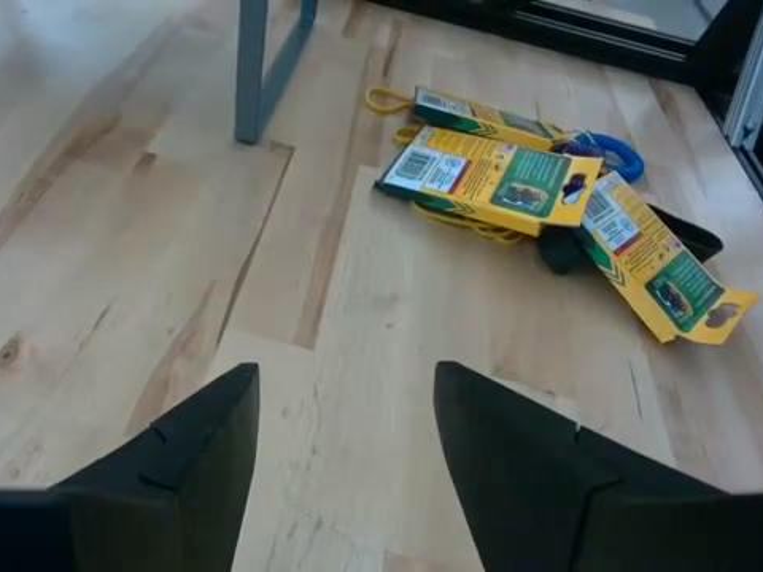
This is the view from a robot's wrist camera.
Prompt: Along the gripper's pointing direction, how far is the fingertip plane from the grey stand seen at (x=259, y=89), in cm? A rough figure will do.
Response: Roughly 23 centimetres.

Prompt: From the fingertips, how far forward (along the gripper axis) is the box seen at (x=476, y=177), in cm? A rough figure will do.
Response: Roughly 22 centimetres.

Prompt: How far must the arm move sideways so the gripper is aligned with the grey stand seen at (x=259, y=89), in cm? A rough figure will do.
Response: Left by 4 centimetres.

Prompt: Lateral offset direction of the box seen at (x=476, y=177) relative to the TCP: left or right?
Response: Right.

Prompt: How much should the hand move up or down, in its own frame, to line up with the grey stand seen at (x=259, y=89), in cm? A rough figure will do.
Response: Up by 6 centimetres.

